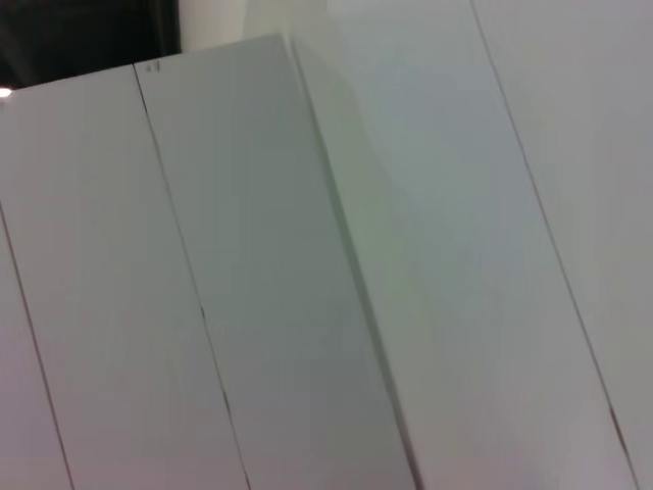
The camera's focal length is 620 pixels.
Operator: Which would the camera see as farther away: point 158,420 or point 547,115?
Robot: point 158,420
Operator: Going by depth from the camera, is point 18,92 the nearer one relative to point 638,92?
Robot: nope
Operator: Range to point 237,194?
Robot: 1.50 m
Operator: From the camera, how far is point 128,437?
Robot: 1.42 m
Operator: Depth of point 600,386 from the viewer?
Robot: 0.64 m
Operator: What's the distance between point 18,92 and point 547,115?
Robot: 1.33 m
